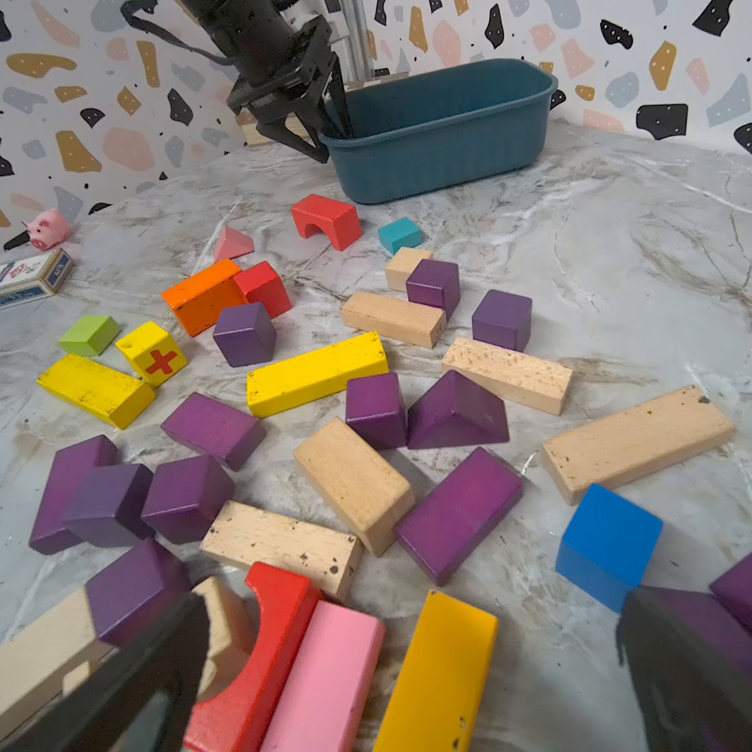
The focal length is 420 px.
Suppose a depth sensor's output is colored so far things are bright and near things are dark. Which of the purple brick @ [93, 452] or the pink bar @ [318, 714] shows up darker?

The pink bar.

To blur out the purple brick @ [93, 452] for privacy, which half of the image should I blur, left or right?

Left.

Suppose the robot is aiming for the purple brick @ [93, 452] but is positioned above the pink bar by mistake. To fix this, should it move left or right?

Left.

If you average the pixel positions of the blue cube @ [610, 536] and the pink bar, is the result to the left or right of the pink bar?

Right.

Which of the blue cube @ [610, 536] or the purple brick @ [93, 452] would a ball rolled straight from the camera at constant speed hit first, if aimed at each in turn?

The blue cube.

With the gripper at the image centre, which of its sides is less likely to bump the blue cube @ [610, 536], left or right?

Left.

